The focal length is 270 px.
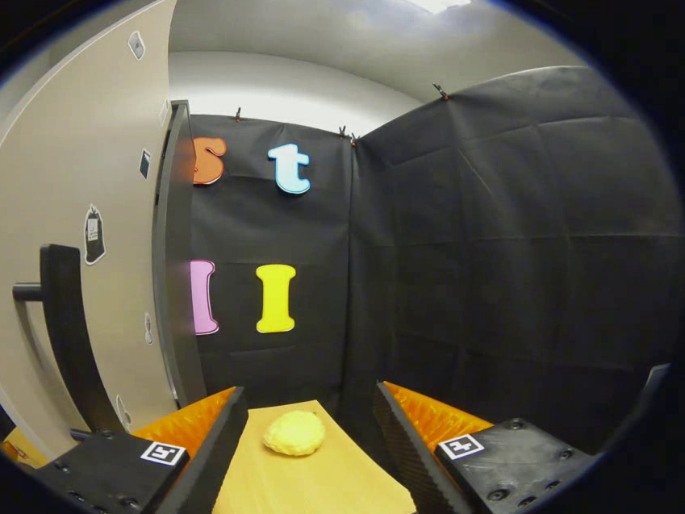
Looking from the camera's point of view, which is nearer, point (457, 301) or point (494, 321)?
point (494, 321)

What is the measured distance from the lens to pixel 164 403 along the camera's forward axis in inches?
9.14

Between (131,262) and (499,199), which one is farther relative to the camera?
(499,199)

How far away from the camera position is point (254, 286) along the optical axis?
842mm

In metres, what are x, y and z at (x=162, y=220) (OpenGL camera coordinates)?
(-0.250, 0.063, -0.300)

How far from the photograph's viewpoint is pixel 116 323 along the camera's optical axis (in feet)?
0.516

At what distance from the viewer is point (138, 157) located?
0.207m

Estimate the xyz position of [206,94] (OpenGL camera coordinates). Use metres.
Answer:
(-0.547, 0.825, -0.799)

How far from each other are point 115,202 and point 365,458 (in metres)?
0.715

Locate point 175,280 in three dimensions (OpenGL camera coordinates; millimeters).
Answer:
(-273, -41, -363)

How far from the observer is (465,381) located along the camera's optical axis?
1.787ft

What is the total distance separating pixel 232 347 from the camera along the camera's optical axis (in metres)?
0.787

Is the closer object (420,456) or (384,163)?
(420,456)

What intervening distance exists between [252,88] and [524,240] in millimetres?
1249

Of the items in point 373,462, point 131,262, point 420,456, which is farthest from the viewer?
point 373,462

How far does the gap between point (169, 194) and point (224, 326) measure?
24.12 inches

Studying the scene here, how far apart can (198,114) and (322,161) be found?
577 mm

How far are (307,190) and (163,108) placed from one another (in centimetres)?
71.6

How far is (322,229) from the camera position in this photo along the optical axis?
975 millimetres

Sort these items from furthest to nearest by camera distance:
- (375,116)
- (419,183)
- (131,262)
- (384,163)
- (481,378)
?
(375,116) > (384,163) > (419,183) > (481,378) > (131,262)

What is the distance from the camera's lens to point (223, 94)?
2.776 feet

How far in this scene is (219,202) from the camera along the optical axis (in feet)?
2.594
